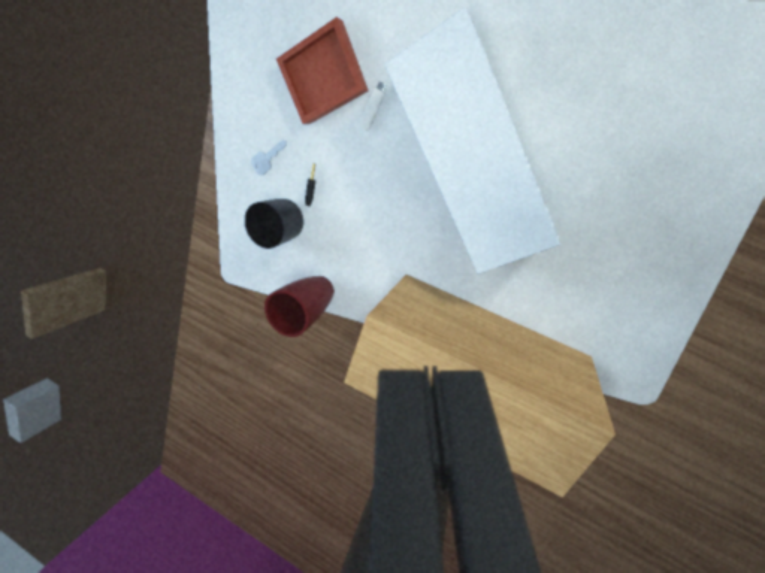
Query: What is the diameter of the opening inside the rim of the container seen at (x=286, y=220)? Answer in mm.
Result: 51
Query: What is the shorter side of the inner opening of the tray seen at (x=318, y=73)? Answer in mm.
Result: 55
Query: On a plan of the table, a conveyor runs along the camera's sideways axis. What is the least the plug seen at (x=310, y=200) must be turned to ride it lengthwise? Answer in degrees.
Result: 76
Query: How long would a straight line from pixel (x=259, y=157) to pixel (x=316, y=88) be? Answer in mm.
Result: 106
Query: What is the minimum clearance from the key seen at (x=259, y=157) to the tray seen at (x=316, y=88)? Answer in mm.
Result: 34
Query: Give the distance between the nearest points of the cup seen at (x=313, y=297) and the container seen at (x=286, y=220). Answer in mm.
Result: 43
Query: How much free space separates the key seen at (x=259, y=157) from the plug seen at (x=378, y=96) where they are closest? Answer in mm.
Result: 90
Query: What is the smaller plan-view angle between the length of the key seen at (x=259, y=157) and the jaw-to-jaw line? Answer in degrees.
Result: 33
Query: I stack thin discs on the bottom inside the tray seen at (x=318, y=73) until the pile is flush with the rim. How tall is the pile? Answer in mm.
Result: 8
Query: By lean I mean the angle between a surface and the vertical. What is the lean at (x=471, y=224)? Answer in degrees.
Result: 90
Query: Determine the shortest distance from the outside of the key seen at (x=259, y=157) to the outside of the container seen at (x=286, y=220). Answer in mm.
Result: 31
